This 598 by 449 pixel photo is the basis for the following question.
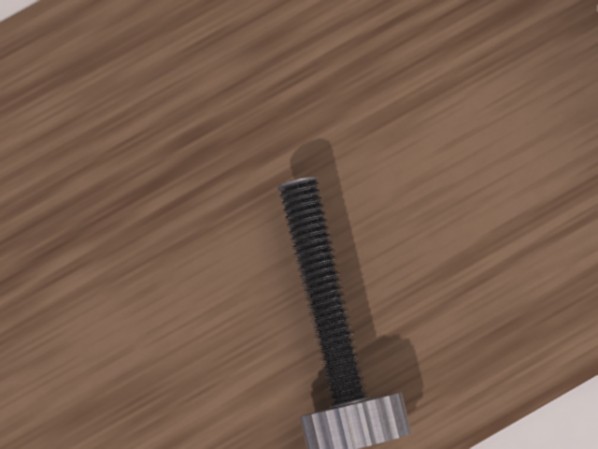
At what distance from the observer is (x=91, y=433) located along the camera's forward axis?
59.7 cm

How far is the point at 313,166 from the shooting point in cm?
60.7

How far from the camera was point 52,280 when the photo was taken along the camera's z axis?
23.72 inches

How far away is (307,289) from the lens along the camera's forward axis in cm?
58.0

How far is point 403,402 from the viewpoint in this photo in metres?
0.577

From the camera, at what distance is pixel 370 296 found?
1.976 feet

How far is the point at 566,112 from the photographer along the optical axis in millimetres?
610

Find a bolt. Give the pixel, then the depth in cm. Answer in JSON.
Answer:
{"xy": [350, 404], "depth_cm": 57.2}

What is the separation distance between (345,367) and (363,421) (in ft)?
0.077

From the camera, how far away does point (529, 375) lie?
23.61 inches

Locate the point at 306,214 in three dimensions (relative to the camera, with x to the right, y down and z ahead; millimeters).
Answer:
(3, -4, 580)

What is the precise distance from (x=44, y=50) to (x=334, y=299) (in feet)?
0.488

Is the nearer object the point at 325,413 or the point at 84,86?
the point at 325,413

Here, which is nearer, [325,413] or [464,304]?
[325,413]

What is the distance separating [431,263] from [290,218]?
59 millimetres

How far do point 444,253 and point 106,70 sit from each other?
5.78 inches

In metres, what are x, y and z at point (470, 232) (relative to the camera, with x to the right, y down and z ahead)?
(0.065, 0.003, 0.605)
